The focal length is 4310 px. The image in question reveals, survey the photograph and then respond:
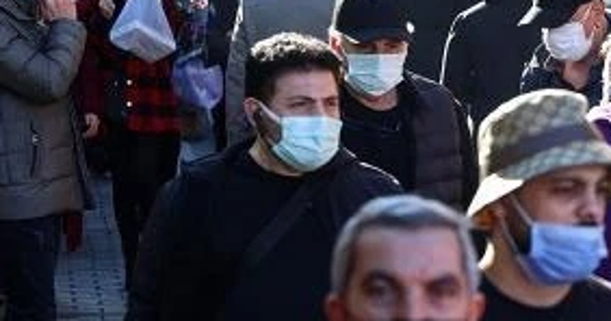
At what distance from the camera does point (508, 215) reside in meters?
8.78

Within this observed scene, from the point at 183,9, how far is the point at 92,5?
2.03 meters

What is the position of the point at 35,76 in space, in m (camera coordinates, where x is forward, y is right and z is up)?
(15.17, -0.95, 0.29)

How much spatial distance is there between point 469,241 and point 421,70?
46.4 ft

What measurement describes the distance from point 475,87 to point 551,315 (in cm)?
905

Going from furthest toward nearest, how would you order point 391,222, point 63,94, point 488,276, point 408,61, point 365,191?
1. point 408,61
2. point 63,94
3. point 365,191
4. point 488,276
5. point 391,222

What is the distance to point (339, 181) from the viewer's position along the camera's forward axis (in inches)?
398

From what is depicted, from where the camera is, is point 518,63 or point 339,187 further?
point 518,63

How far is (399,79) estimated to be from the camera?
42.3 ft

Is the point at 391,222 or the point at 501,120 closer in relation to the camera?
the point at 391,222

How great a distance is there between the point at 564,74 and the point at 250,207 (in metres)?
5.62

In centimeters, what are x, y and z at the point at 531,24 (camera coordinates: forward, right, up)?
(1627, 85, 51)

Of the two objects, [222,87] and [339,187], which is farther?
[222,87]

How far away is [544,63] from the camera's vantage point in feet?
51.8

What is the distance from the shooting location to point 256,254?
387 inches

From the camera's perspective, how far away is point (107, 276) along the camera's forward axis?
2261 centimetres

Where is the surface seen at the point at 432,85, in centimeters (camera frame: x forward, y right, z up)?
(1296, 38, 22)

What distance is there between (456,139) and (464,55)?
185 inches

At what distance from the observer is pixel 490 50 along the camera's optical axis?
17413 millimetres

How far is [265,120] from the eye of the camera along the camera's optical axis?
10345mm

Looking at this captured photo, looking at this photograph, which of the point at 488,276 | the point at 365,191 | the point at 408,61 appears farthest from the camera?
the point at 408,61

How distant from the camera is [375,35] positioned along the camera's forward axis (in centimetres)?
1285

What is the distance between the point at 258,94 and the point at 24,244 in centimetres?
508
